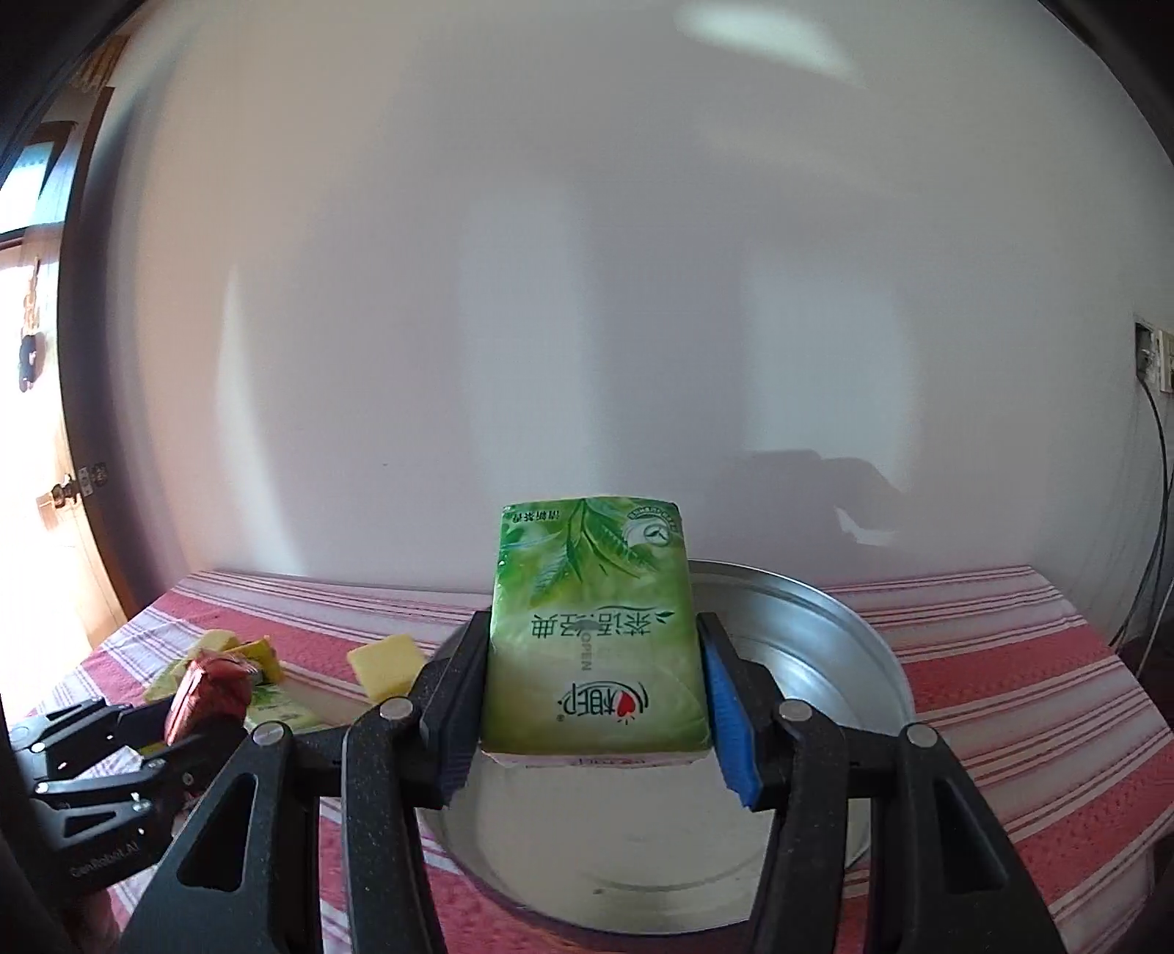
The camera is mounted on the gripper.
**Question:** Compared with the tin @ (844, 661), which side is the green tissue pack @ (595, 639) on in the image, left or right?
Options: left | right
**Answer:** left

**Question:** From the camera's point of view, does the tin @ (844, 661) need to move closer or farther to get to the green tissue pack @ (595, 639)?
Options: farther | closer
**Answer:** closer

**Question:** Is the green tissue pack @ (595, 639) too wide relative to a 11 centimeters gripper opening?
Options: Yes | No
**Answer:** No

